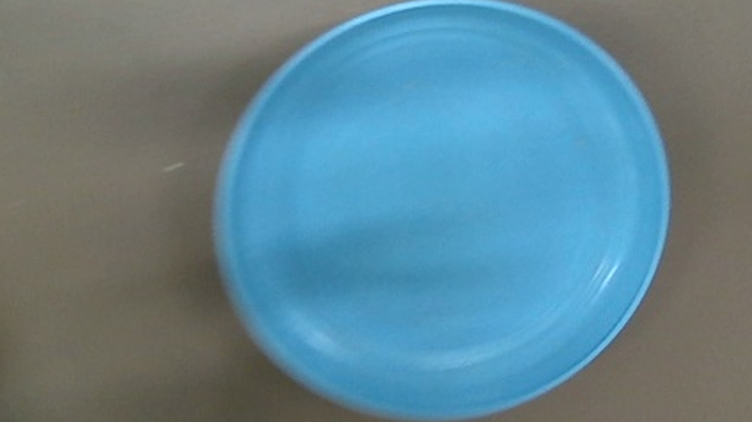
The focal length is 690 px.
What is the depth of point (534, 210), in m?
0.330
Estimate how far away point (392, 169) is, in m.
0.320
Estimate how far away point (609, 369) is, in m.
0.370
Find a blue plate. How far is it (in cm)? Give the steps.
Pixel: (440, 203)
Edge pixels: (215, 210), (669, 210)
Span in pixels = 669 - 215 = 454 px
Actual span: about 20.3 cm
Depth = focal length * actual span / span in pixels = 690 * 20.3 / 454 = 30.9 cm
